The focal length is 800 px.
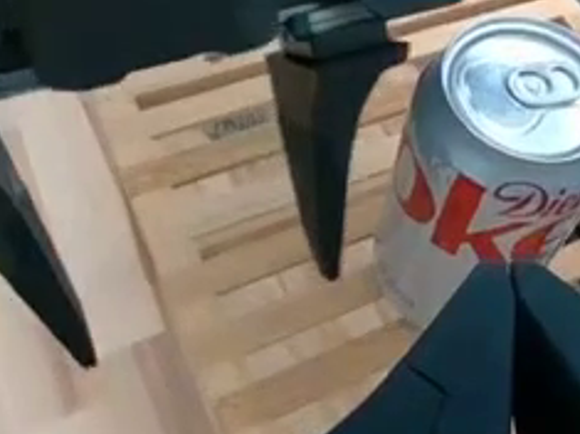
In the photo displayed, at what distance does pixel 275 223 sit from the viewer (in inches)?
13.42

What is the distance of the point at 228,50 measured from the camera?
16.3 centimetres

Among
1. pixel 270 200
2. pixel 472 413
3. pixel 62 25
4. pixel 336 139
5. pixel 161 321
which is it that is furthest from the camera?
pixel 161 321

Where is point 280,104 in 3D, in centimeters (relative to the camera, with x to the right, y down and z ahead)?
(-0.2, -3.6, 25.8)

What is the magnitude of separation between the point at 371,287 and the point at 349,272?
0.037ft

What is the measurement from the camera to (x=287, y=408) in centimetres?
30.2

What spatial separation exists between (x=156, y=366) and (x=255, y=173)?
0.177 m

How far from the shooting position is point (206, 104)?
371mm

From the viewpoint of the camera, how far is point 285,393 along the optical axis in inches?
11.98

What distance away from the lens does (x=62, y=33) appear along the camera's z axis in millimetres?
157

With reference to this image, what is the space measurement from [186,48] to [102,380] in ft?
1.155

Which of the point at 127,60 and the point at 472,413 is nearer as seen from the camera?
the point at 472,413

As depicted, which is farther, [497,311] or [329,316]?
[329,316]

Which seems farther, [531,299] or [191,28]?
[191,28]

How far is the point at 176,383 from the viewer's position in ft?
1.575

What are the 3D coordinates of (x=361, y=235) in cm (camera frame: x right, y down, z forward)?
(3.1, 0.8, 33.8)

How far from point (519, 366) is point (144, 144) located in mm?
291

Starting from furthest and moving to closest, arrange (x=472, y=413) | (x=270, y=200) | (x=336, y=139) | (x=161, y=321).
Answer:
1. (x=161, y=321)
2. (x=270, y=200)
3. (x=336, y=139)
4. (x=472, y=413)

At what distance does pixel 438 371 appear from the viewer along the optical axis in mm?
73

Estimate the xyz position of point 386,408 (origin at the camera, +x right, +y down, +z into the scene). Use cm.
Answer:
(0.8, 1.6, 6.7)

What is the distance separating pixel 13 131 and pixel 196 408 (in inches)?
9.04

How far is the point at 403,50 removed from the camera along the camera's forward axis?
0.222m

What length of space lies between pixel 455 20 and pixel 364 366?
7.70 inches
